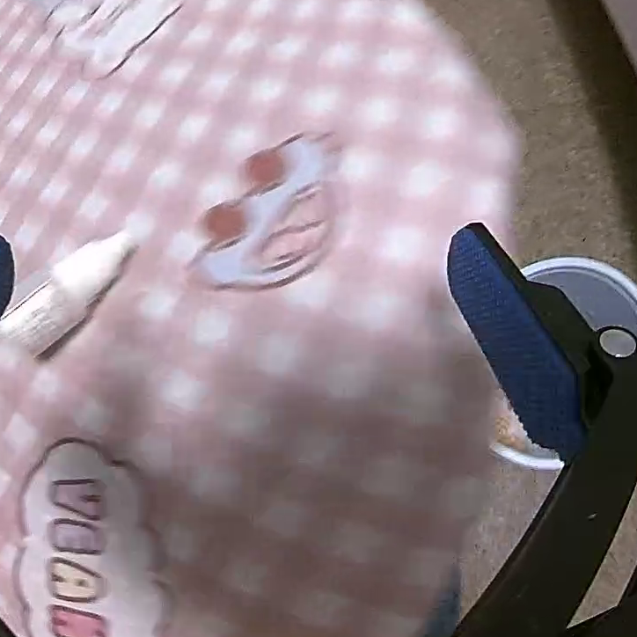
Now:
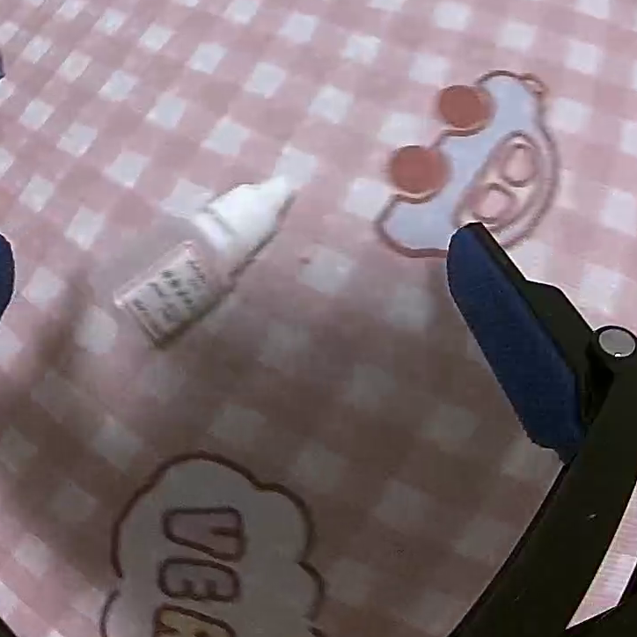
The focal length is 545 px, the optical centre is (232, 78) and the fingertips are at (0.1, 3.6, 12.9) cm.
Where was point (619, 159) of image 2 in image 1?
[402, 199]
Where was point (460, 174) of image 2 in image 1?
[257, 223]
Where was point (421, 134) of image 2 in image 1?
[231, 193]
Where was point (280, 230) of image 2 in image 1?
[124, 274]
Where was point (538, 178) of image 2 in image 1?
[327, 220]
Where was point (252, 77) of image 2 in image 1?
[112, 159]
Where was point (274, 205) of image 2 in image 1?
[115, 255]
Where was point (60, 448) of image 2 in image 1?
out of view
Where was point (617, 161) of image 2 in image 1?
[400, 200]
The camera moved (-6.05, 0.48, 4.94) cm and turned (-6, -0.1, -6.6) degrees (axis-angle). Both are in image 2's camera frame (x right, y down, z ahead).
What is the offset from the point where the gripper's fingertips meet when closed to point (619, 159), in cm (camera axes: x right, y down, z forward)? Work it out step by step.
Match in image 1: (402, 199)
Lens distortion: too large to triangulate
Depth ≈ 13.1 cm
Right of the camera ≈ 11.6 cm
Down from the camera ≈ 2.4 cm
Offset = (right, down, depth) - fingertips = (11.6, 2.4, 13.1) - (0.1, 3.6, 12.9) = (11.5, -1.2, 0.2) cm
Between the fingers? no
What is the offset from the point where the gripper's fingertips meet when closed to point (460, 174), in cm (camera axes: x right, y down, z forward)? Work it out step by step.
Match in image 1: (257, 223)
Lens distortion: too large to triangulate
Depth ≈ 14.4 cm
Right of the camera ≈ 6.5 cm
Down from the camera ≈ 2.7 cm
Offset = (right, down, depth) - fingertips = (6.5, 2.7, 14.4) - (0.1, 3.6, 12.9) = (6.4, -0.9, 1.5) cm
Between the fingers? no
